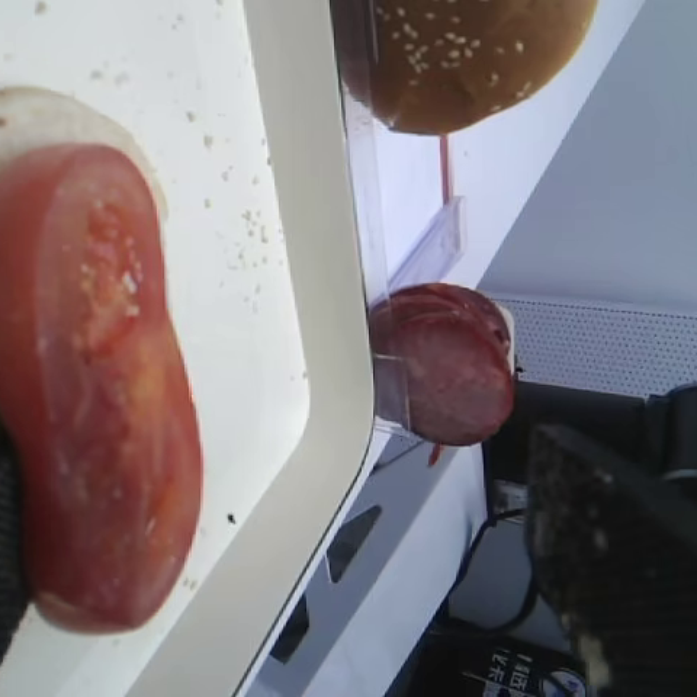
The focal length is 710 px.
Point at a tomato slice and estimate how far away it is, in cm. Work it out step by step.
Location: (77, 349)
Edge pixels: (41, 150), (133, 628)
Size in pixels = sqrt((133 - 41)**2 + (628 - 150)**2) = 487 px
True size ~ 8.3 cm
Distance = focal length * true size / size in pixels = 710 * 8.3 / 487 = 12.1 cm
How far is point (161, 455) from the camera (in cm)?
13.5
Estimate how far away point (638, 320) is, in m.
1.649
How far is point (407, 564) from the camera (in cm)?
45.3
